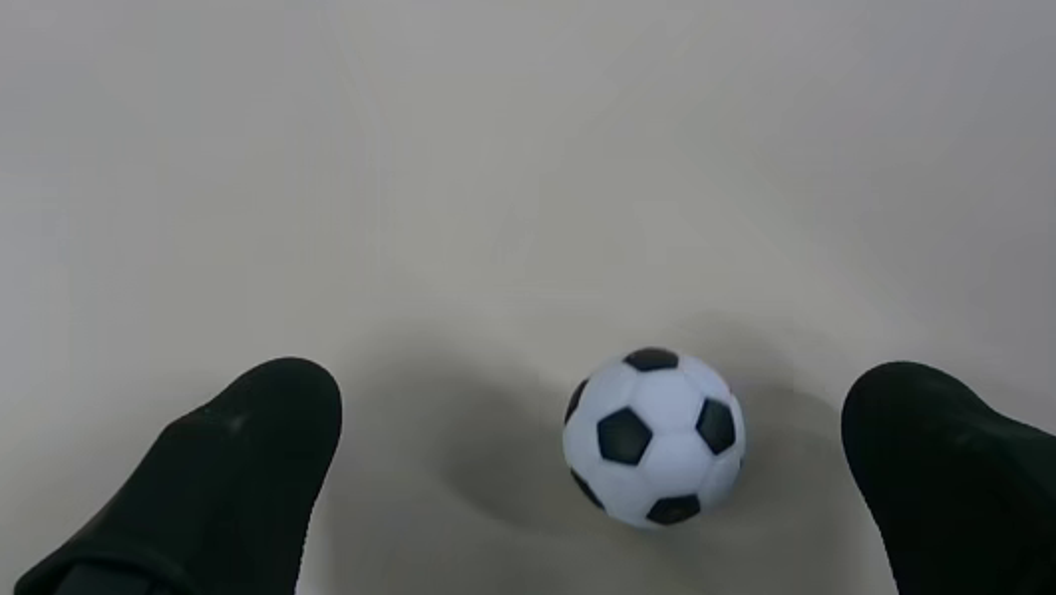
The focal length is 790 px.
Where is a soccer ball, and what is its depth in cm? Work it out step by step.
Position in the image: (655, 430)
Edges: (574, 479), (736, 398)
Apparent size = sqrt((736 - 574)**2 + (479 - 398)**2) = 181 px
Physical size ~ 2.2 cm
Depth = focal length * physical size / apparent size = 790 * 2.2 / 181 = 9.6 cm
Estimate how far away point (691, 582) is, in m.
0.099
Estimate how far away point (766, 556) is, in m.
0.099
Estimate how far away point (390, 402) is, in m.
0.111
